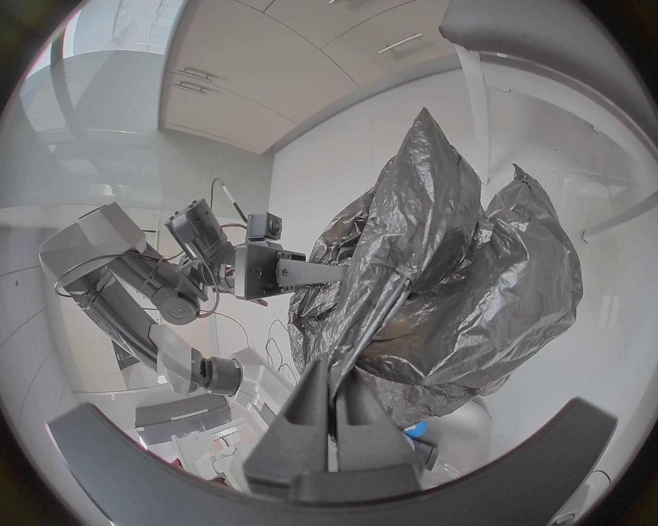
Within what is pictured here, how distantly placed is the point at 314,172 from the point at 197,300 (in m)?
0.818

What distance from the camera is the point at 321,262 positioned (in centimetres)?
17.5

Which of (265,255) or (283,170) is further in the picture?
(283,170)

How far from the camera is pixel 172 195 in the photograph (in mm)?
693

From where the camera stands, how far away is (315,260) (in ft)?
0.583

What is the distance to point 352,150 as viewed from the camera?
0.676 metres

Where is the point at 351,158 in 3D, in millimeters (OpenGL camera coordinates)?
(96, 441, -680)

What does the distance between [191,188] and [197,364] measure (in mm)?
909

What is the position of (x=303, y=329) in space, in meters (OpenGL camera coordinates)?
(-0.024, -0.066, -0.168)

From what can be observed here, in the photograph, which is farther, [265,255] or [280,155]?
[280,155]

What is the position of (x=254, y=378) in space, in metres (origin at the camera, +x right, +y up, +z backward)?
(-0.160, -0.249, -0.323)

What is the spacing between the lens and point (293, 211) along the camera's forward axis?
3.096ft

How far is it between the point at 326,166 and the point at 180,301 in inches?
31.43

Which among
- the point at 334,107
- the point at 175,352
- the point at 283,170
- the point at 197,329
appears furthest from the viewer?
the point at 197,329

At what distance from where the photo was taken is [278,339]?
104.0 cm

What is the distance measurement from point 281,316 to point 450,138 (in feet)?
3.753

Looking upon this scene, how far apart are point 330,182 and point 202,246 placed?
27.47 inches

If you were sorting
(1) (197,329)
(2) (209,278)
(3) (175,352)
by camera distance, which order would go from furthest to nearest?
(1) (197,329)
(3) (175,352)
(2) (209,278)

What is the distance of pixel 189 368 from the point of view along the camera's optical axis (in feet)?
0.855

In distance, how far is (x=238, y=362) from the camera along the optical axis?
0.348m

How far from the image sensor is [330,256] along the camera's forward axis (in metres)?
0.171

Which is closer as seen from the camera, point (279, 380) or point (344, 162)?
point (279, 380)

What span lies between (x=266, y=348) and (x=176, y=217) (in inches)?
48.11
